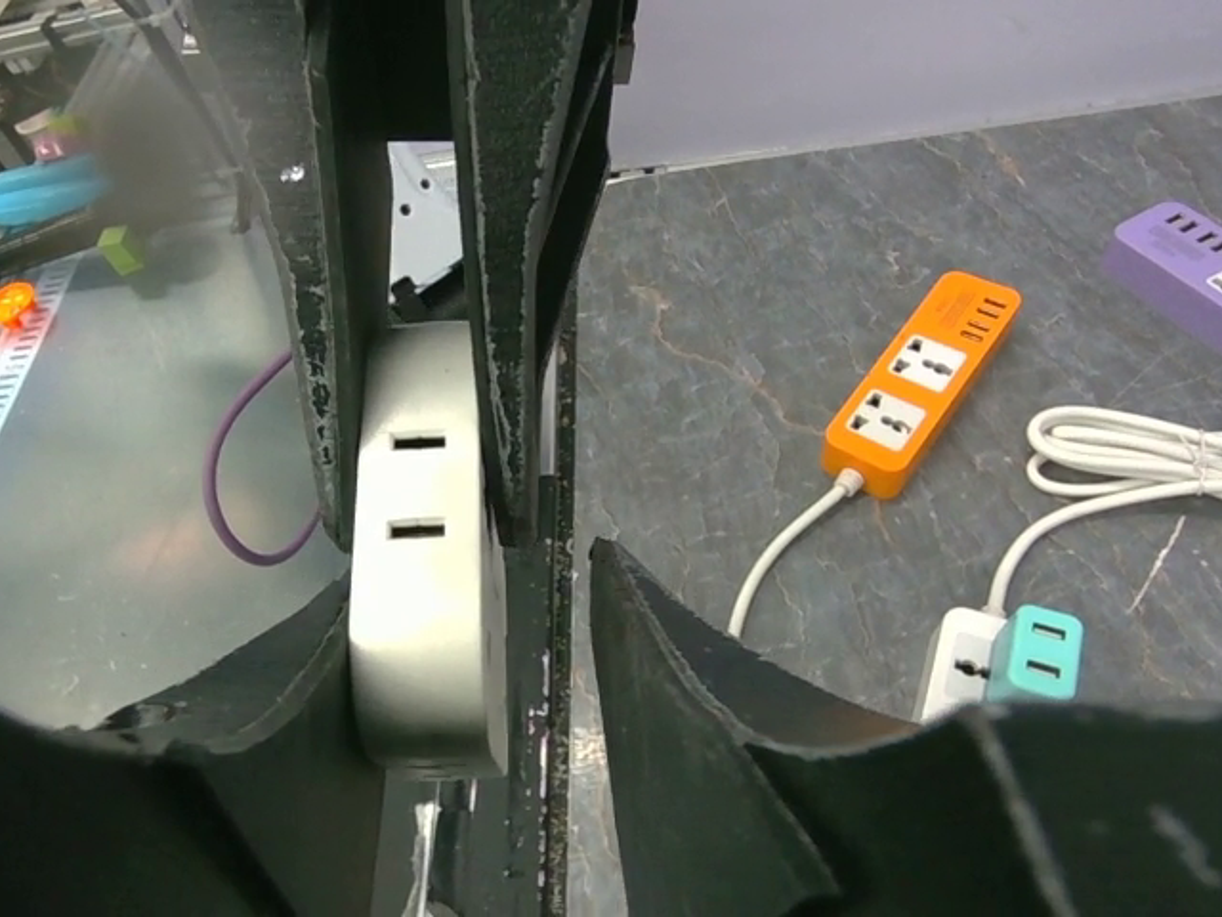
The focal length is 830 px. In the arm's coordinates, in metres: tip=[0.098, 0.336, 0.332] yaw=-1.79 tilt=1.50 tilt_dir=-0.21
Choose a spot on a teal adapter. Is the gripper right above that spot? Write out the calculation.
Teal adapter: pixel (1045, 650)
Spot straight below the gripper: (497, 556)
Error right in the picture ~ 0.189 m
Error up in the picture ~ 0.064 m (as if seen from straight overhead; perspective puts the point's pixel below the landing spot)
Picture right, in the arm's axes = (cos(yaw), sin(yaw)) = (cos(-1.79), sin(-1.79)) = (-0.217, -0.976)
Picture up, in the arm's axes = (-sin(yaw), cos(yaw)) = (0.976, -0.217)
Move = error right * picture right + error up * picture up = 0.189 * (-0.217, -0.976) + 0.064 * (0.976, -0.217) = (0.021, -0.198) m
New position = tip + move = (0.098, 0.336) + (0.021, -0.198) = (0.119, 0.138) m
Distance to move = sqrt(0.021**2 + (-0.198)**2) = 0.199 m
Lined up (within 0.02 m)? 0.199 >= 0.02, so no
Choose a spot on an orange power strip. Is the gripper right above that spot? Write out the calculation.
Orange power strip: pixel (921, 383)
Spot straight below the gripper: (497, 556)
Error right in the picture ~ 0.195 m
Error up in the picture ~ 0.245 m
Picture right, in the arm's axes = (cos(yaw), sin(yaw)) = (cos(-1.79), sin(-1.79)) = (-0.217, -0.976)
Picture up, in the arm's axes = (-sin(yaw), cos(yaw)) = (0.976, -0.217)
Move = error right * picture right + error up * picture up = 0.195 * (-0.217, -0.976) + 0.245 * (0.976, -0.217) = (0.197, -0.243) m
New position = tip + move = (0.098, 0.336) + (0.197, -0.243) = (0.295, 0.093) m
Distance to move = sqrt(0.197**2 + (-0.243)**2) = 0.313 m
Lined up (within 0.02 m)? 0.313 >= 0.02, so no
